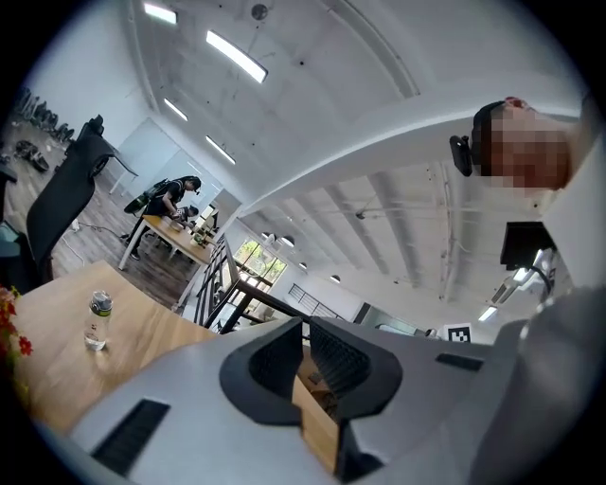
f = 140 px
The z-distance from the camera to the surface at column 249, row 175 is 4.95 m.
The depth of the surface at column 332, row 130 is 2.16 m.
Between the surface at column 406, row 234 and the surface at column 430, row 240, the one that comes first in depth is the surface at column 430, row 240.
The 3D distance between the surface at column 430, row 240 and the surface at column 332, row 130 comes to 3.16 m.
